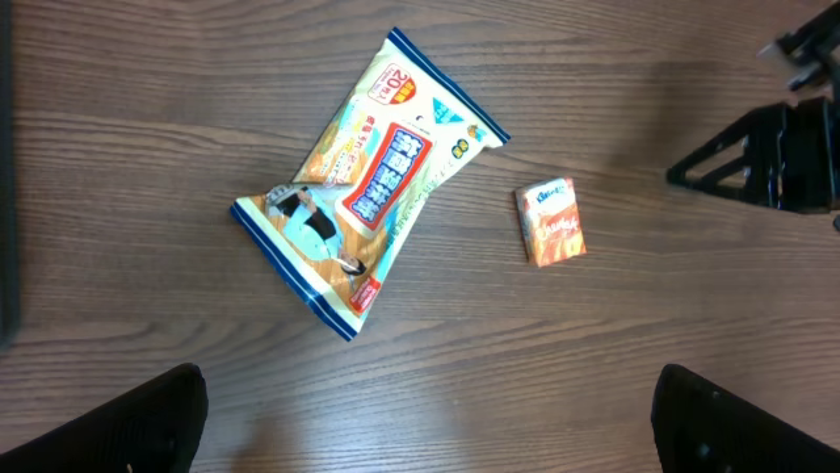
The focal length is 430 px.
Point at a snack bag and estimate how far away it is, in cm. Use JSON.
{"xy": [328, 224], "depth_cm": 32.8}
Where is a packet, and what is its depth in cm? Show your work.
Position in the image: (546, 202)
Opposite edges: (543, 183), (558, 260)
Size in the image = sqrt((558 - 543)^2 + (260 - 183)^2) = 78 px
True size ≈ 7.7 cm
Depth = focal length * true size / size in the image = 430 * 7.7 / 78 = 42.4 cm
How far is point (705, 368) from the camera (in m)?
0.487
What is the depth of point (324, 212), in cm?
32.6
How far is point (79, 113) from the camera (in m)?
0.323
